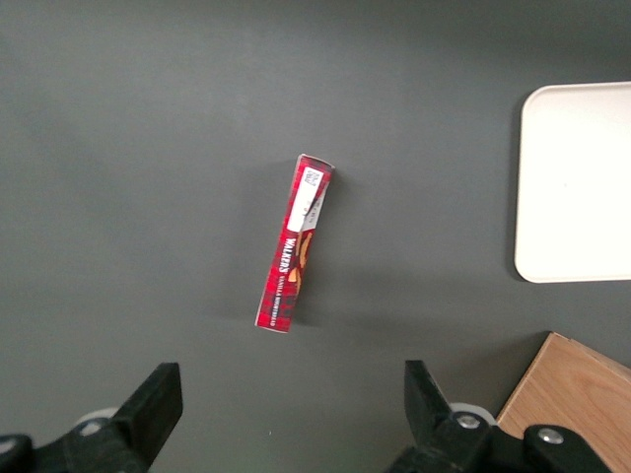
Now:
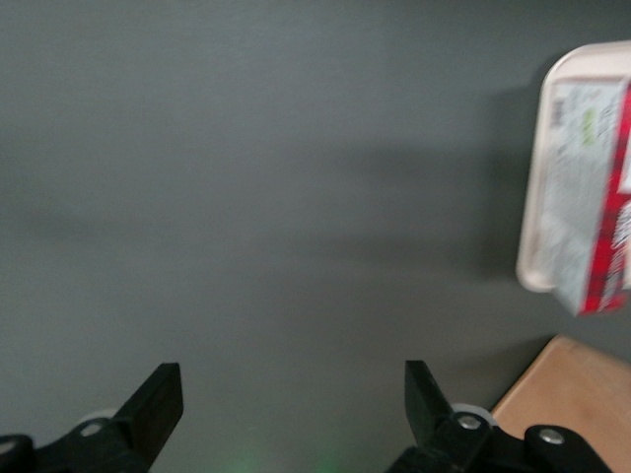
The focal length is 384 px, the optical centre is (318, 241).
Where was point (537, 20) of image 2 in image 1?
[513, 67]
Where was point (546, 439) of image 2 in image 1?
on the gripper
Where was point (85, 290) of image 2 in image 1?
[130, 277]
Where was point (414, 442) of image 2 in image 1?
on the gripper
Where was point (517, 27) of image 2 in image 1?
[499, 71]
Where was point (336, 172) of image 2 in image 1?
[362, 176]
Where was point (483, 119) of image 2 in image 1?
[478, 137]
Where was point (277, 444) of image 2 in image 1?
[291, 452]
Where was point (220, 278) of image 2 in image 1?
[255, 268]
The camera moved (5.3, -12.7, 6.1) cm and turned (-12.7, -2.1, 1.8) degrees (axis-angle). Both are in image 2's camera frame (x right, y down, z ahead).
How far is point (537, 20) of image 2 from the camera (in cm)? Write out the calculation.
Same point in image 1: (513, 67)
Lens distortion: small
Without the rotation = (513, 67) rotated by (12.7, 2.1, -1.8) degrees = (553, -62)
Parallax in y = -62 - 20 = -82 px
Pixels from centre = -62 - 241 = -303 px
Depth = (focal length * move down - pixels from centre * move ahead) / parallax = (384 * (-12.7) - (-303) * 6.1) / (-82) = (-4876.8 - (-1848.3)) / (-82) = -3028.5 / (-82) = 36.9 cm
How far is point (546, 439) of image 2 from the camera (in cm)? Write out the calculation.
Same point in image 1: it moves with the camera, so can't triangulate
Estimated depth ~ 9.3 cm
